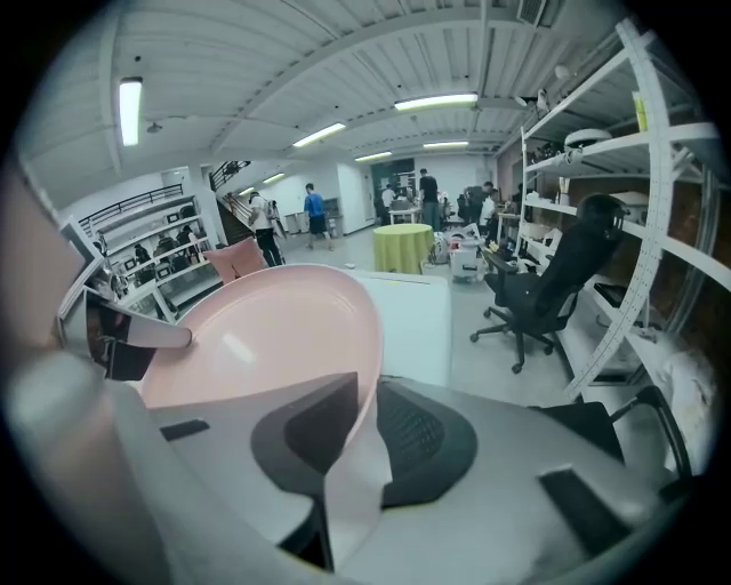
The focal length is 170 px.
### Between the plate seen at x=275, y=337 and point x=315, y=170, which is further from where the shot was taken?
point x=315, y=170

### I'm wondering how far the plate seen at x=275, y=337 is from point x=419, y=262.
1.6 m

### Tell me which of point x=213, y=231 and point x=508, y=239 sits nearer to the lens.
point x=213, y=231

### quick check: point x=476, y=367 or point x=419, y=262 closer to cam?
point x=476, y=367

